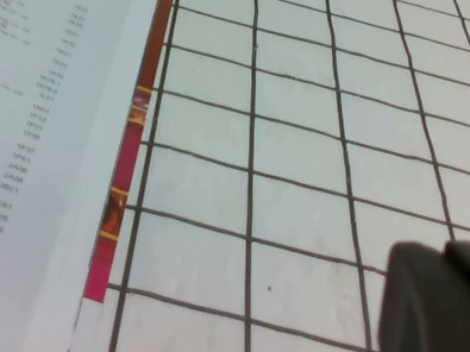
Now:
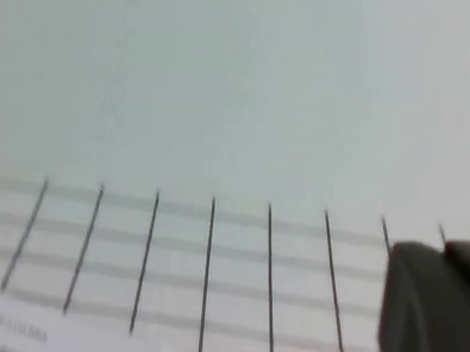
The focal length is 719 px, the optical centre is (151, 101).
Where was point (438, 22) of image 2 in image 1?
out of view
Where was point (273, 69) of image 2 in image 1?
out of view
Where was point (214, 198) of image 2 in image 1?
out of view
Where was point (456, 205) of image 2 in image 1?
out of view
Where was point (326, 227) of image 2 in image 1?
out of view
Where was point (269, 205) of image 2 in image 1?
out of view
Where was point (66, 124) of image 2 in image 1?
out of view
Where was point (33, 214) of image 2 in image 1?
out of view
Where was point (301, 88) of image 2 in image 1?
out of view
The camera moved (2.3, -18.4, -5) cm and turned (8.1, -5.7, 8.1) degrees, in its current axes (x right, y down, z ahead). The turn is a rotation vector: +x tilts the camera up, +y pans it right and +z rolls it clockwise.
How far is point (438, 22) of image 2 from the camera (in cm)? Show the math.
Match in image 1: out of view, so can't triangulate
Depth by eye ≈ 50.2 cm
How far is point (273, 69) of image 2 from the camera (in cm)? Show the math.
Match in image 1: out of view, so can't triangulate
Depth by eye ≈ 53.9 cm
